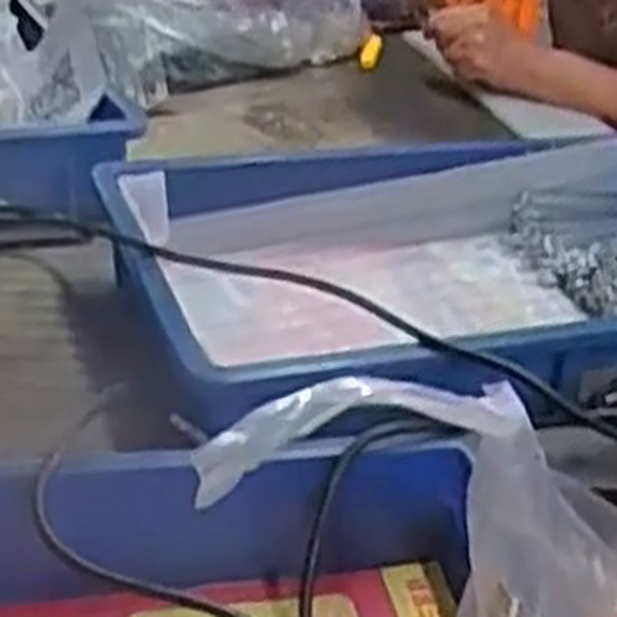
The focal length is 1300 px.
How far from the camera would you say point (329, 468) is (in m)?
0.610

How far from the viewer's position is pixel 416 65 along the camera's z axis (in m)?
1.283

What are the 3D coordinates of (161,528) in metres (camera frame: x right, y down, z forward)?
(-0.069, 0.103, 0.612)

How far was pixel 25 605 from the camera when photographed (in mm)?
600

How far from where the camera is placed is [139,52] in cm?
118.0

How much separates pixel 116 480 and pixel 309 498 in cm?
8.9

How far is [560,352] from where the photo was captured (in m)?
0.726

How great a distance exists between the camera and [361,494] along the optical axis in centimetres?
61.8

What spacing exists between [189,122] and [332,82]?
208 mm

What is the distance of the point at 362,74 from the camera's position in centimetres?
132.0

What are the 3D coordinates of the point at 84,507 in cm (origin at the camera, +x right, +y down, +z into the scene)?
(-10.1, 9.1, 60.1)

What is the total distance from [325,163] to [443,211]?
94mm

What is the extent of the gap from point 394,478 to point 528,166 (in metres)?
0.414

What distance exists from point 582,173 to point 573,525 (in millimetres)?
542

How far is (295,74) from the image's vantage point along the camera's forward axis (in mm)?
1284

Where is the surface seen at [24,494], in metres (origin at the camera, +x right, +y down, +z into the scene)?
(-0.121, 0.081, 0.569)

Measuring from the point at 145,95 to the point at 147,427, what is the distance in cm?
53.2

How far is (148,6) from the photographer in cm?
120.1
